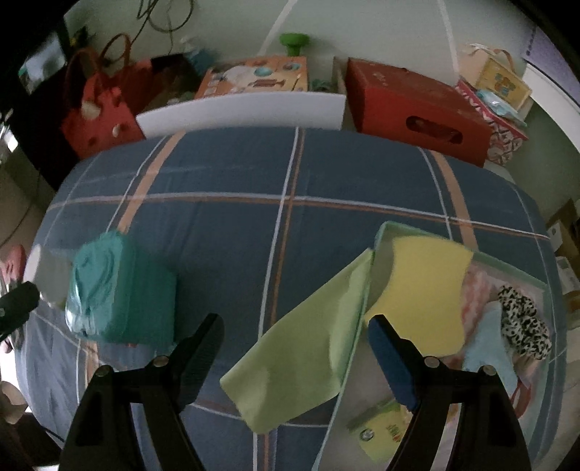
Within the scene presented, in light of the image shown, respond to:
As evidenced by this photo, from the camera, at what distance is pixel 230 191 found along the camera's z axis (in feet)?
0.808

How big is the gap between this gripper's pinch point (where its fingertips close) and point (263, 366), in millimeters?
65

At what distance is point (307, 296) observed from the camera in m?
0.194

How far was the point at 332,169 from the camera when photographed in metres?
0.261

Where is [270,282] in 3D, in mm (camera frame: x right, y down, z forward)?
(-21, 24, 201)

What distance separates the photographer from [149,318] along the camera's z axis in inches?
5.57

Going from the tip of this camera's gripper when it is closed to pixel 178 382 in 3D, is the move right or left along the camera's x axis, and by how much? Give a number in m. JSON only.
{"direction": "left", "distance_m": 0.041}

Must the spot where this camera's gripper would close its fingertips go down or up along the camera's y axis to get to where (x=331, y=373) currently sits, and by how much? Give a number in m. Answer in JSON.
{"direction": "down", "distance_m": 0.059}

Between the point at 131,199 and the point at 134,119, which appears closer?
the point at 131,199

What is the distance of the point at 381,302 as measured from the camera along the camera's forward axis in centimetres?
15.0

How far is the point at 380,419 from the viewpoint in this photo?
12.6cm

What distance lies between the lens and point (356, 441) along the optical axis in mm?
135

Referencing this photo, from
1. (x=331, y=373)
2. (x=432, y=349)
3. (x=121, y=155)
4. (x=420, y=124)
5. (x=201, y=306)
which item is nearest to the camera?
(x=432, y=349)

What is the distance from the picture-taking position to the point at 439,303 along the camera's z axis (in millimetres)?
130

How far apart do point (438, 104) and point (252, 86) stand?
0.382m

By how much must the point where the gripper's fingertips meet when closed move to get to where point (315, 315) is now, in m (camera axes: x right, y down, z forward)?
(0.017, 0.013, 0.054)

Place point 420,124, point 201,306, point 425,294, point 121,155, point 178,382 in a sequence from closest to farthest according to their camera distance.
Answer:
1. point 178,382
2. point 425,294
3. point 201,306
4. point 121,155
5. point 420,124

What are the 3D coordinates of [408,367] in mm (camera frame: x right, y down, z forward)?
(42, 41, 66)

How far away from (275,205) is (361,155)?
145mm

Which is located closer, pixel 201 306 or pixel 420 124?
pixel 201 306

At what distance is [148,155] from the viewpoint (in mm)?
289

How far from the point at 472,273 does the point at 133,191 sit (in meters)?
0.428

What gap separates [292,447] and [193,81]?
0.769 metres

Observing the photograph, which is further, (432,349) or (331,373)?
(331,373)

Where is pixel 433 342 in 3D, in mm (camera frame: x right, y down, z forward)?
(93, 57, 118)

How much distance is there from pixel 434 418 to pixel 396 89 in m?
0.487

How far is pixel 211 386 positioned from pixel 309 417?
8.8 cm
